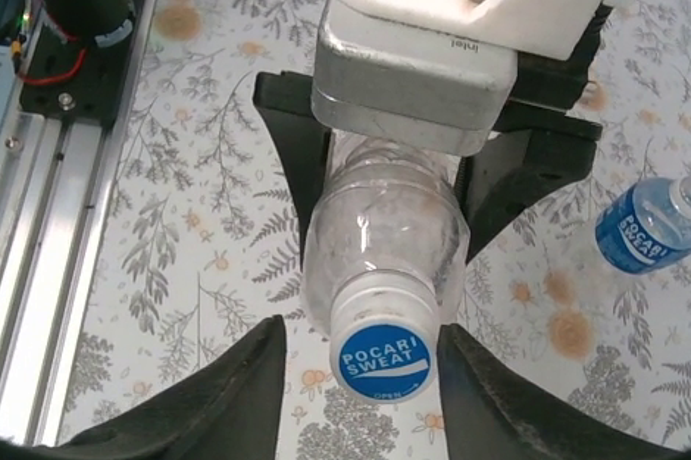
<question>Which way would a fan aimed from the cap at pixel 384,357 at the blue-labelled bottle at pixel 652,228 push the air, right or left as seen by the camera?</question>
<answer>right</answer>
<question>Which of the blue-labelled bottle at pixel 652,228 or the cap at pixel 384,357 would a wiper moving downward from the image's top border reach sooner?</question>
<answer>the blue-labelled bottle</answer>
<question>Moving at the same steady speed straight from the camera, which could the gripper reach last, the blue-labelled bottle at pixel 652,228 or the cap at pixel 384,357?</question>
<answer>the blue-labelled bottle</answer>
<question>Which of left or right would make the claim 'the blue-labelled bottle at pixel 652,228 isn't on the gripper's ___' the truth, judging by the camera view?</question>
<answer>left</answer>
